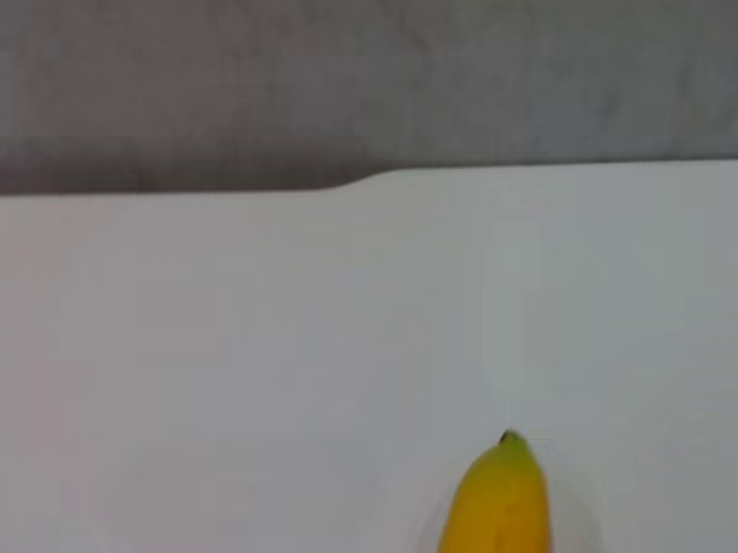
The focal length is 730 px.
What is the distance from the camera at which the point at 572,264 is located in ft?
1.279

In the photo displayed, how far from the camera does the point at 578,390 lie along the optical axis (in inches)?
13.63

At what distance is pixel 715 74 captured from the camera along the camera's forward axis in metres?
0.398

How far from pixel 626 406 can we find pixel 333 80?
242 millimetres

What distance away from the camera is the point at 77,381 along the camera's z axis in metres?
0.372

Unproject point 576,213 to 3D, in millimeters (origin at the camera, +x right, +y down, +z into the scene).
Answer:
(115, -35, 407)

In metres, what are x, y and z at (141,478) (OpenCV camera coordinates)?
(-0.103, 0.092, 0.339)

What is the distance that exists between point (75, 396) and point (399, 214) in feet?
0.636

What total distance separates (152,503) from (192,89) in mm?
246

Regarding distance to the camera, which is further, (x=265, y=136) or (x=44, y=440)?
(x=265, y=136)

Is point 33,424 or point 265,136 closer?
point 33,424

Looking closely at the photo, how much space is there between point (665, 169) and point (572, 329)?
119 millimetres

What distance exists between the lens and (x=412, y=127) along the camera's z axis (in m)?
0.442

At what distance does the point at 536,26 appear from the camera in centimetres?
39.6

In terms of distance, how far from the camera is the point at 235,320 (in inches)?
15.18

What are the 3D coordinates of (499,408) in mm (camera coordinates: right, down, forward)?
(60, 62, 342)

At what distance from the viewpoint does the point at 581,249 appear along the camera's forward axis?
39.5 cm

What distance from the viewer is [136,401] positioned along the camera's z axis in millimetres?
361

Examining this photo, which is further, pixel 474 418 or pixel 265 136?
pixel 265 136

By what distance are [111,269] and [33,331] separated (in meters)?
0.051

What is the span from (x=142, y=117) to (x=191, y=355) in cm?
17.7
